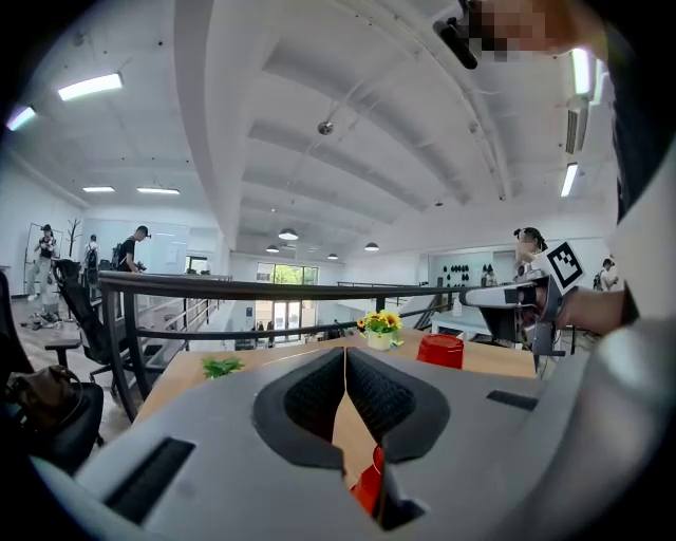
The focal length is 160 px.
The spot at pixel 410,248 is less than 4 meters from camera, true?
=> no
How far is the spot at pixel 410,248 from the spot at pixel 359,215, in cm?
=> about 221.1 centimeters
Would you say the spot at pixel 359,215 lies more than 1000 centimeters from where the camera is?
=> no
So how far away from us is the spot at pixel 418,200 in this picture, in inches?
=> about 183.7 inches
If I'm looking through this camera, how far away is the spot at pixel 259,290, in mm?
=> about 661 millimeters
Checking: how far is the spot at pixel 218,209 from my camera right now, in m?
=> about 2.313 meters
